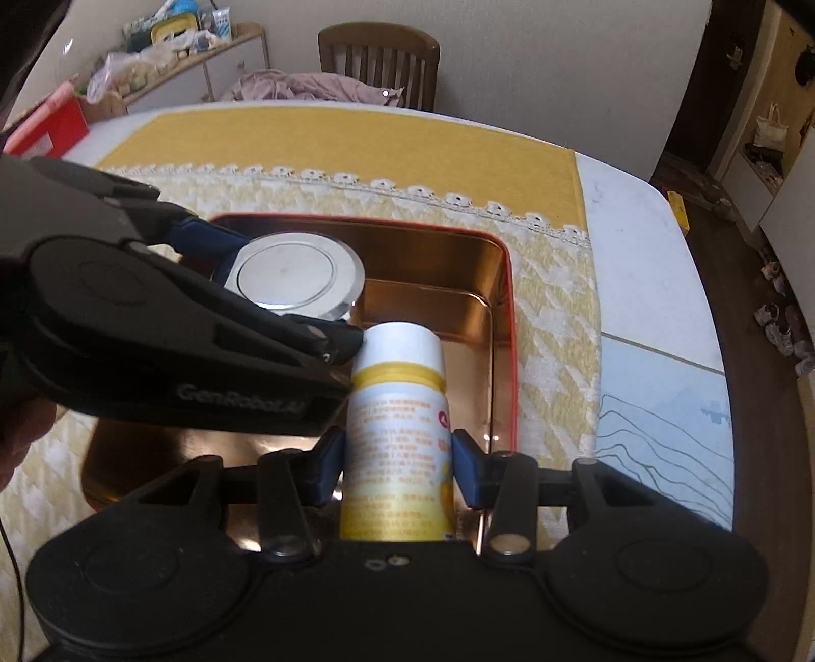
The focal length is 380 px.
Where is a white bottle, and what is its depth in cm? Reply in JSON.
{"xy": [397, 479], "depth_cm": 11.7}
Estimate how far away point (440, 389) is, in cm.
14.2
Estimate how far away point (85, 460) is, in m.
0.122
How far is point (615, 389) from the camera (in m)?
0.220
